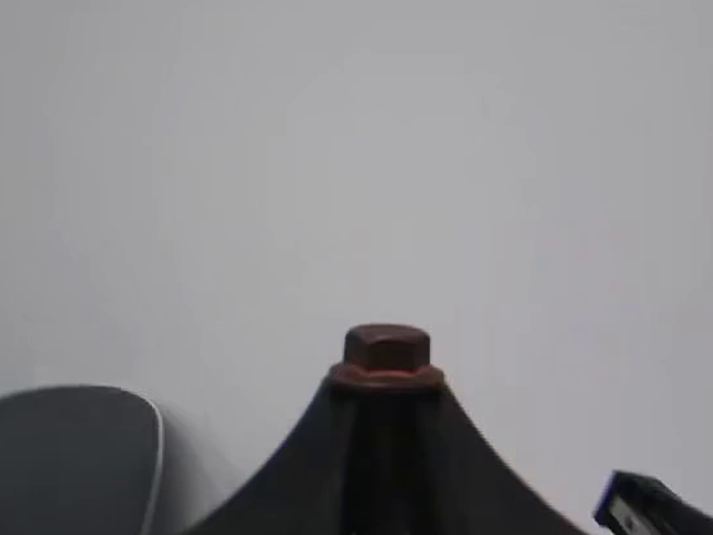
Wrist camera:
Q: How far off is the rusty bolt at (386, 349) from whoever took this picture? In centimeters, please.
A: approx. 10 cm
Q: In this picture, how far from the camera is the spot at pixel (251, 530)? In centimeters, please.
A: approx. 7 cm
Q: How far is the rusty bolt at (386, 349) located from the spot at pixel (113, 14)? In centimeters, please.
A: approx. 96 cm
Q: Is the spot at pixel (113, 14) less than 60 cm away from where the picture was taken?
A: no
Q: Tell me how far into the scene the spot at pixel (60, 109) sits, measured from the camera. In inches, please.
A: approx. 39 in
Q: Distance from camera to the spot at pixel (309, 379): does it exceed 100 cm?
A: no
